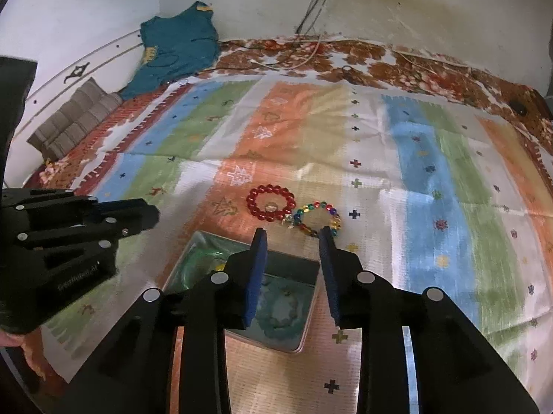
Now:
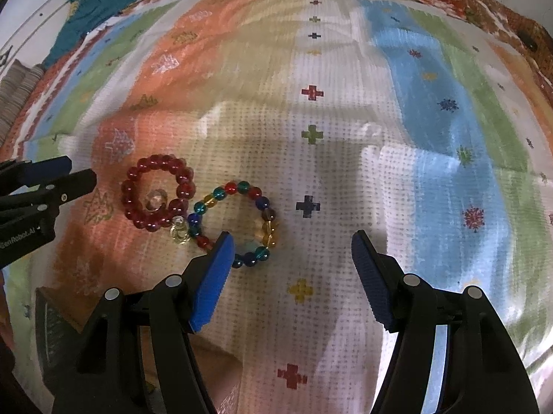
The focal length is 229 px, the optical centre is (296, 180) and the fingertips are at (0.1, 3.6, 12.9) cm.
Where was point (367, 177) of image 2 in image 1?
[382, 202]
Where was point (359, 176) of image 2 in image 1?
[378, 202]
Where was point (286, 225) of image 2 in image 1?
[344, 221]
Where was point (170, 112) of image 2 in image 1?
[278, 163]
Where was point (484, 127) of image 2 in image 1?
[455, 180]
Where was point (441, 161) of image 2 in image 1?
[421, 197]
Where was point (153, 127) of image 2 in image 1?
[265, 170]
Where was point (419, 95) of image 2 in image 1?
[414, 164]
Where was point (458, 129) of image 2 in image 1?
[434, 181]
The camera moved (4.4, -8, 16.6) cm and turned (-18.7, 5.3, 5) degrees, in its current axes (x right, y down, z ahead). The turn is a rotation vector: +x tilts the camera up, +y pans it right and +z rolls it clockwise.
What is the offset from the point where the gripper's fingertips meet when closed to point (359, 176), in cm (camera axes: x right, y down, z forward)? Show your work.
Match in image 1: (378, 202)
Lens distortion: small
With the camera's turn undone = (378, 202) rotated by (18.7, -5.3, -5) degrees = (355, 120)
Parallax in y = 120 - 176 = -56 px
Pixels from centre = 120 - 180 = -60 px
Depth = (focal length * move down - pixels from centre * move ahead) / parallax = (229 * (-8) - (-60) * 16.6) / (-56) = (-1832 - (-996)) / (-56) = -836 / (-56) = 14.9 cm
Right of the camera = (x - centre x) * depth / focal length = (359 - 296) * 14.9 / 229 = 4.1 cm
Down from the camera = (y - centre y) * depth / focal length = (176 - 180) * 14.9 / 229 = -0.3 cm
From the fingertips = (right, down, depth) - fingertips = (4.1, -0.3, 14.9) - (0.1, 3.6, 12.9) = (4.0, -3.9, 2.0) cm
Is that point where the fingertips would close? no
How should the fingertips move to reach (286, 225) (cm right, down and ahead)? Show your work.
Match in image 1: (344, 221)
Lens distortion: small
With the camera's turn undone = (344, 221) rotated by (18.7, -5.3, -5) degrees = (322, 142)
Parallax in y = 142 - 225 = -83 px
Pixels from centre = 142 - 180 = -38 px
Depth = (focal length * move down - pixels from centre * move ahead) / parallax = (229 * (-8) - (-38) * 16.6) / (-83) = (-1832 - (-630.8)) / (-83) = -1201.2 / (-83) = 14.5 cm
Right of the camera = (x - centre x) * depth / focal length = (286 - 296) * 14.5 / 229 = -0.6 cm
Down from the camera = (y - centre y) * depth / focal length = (225 - 180) * 14.5 / 229 = 2.8 cm
From the fingertips = (right, down, depth) - fingertips = (-0.6, 2.8, 14.5) - (0.1, 3.6, 12.9) = (-0.7, -0.8, 1.6) cm
Is that point where the fingertips would close? no
